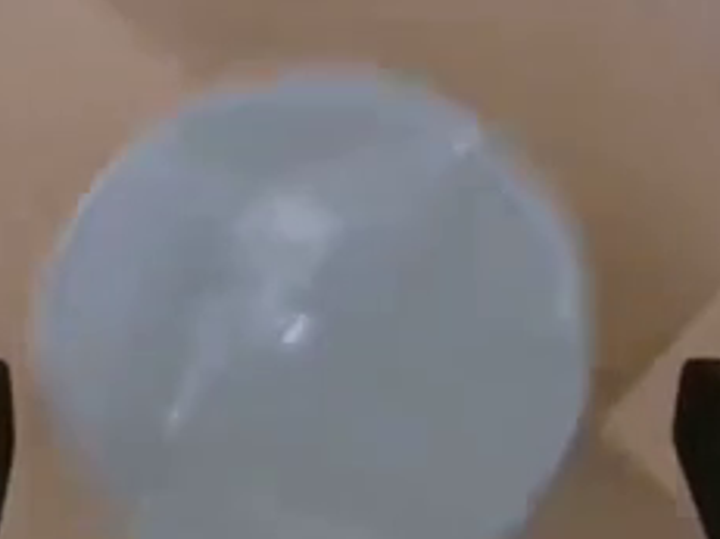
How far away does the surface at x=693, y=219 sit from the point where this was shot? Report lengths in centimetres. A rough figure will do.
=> approx. 15 centimetres
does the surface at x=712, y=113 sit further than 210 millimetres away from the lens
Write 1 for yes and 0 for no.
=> 0
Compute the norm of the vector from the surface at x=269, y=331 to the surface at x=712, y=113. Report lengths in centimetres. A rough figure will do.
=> approx. 9 centimetres
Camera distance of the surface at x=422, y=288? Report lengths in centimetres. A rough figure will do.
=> approx. 8 centimetres
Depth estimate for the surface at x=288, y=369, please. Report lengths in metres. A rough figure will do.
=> approx. 0.08 metres
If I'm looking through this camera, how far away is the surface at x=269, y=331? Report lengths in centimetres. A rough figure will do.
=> approx. 8 centimetres
